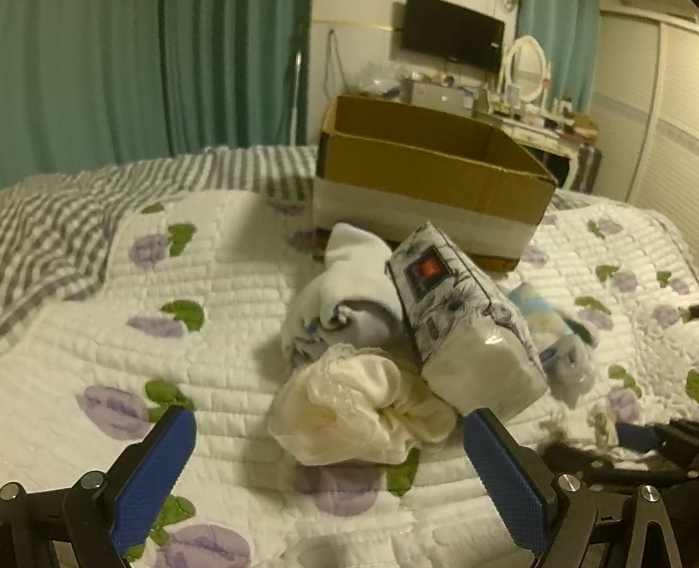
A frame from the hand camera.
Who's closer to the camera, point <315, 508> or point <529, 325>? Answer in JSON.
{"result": "point <315, 508>"}
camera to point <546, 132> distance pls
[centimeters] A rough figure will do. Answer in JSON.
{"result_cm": 176}
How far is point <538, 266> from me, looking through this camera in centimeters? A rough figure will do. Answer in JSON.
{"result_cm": 35}
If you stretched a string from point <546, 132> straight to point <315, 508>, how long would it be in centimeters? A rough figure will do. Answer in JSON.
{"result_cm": 236}
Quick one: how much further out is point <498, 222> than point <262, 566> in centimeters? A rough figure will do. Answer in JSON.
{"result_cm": 18}
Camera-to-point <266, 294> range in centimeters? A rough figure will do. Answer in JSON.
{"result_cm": 26}
